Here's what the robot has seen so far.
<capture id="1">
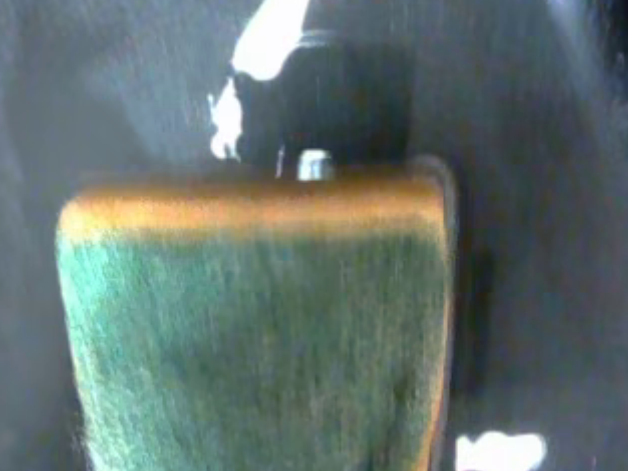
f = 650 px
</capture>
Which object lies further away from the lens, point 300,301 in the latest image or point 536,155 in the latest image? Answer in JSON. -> {"value": "point 536,155 in the latest image"}
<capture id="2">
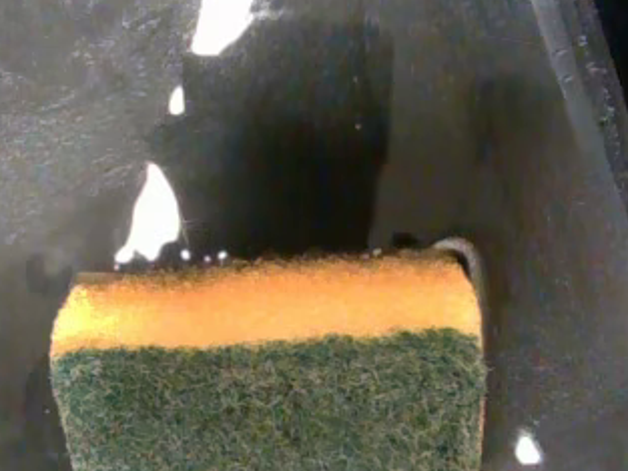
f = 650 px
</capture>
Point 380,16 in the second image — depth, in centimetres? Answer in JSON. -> {"value_cm": 9.7}
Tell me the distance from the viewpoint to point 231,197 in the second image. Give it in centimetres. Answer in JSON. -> {"value_cm": 10.1}
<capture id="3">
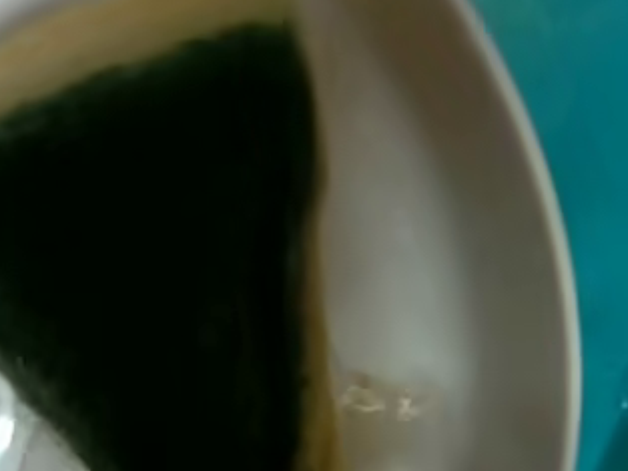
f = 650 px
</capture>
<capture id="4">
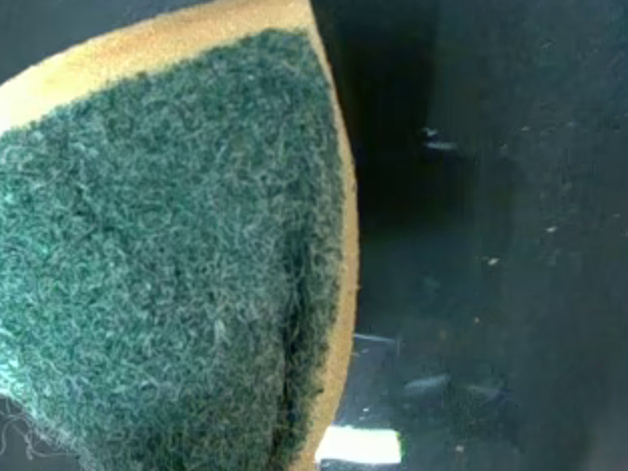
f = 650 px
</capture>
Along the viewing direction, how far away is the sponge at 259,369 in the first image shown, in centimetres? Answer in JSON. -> {"value_cm": 9.2}
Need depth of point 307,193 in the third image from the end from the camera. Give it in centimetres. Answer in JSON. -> {"value_cm": 10.1}
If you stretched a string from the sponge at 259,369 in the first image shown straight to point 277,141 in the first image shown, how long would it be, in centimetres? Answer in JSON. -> {"value_cm": 4.1}
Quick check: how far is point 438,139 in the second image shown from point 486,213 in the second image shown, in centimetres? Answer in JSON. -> {"value_cm": 1.4}
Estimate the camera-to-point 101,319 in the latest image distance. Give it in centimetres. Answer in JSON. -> {"value_cm": 7.4}
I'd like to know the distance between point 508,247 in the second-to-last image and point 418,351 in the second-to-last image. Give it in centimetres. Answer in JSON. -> {"value_cm": 2.0}
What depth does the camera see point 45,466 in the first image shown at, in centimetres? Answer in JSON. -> {"value_cm": 12.2}
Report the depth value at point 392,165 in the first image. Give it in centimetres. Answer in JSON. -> {"value_cm": 11.3}
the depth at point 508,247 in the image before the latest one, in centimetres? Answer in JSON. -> {"value_cm": 10.1}
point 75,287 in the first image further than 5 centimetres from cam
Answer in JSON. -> {"value": true}
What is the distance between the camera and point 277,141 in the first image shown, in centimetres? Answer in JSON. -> {"value_cm": 11.2}
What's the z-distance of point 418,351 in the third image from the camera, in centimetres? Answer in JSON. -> {"value_cm": 10.3}
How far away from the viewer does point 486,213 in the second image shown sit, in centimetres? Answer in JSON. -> {"value_cm": 10.4}
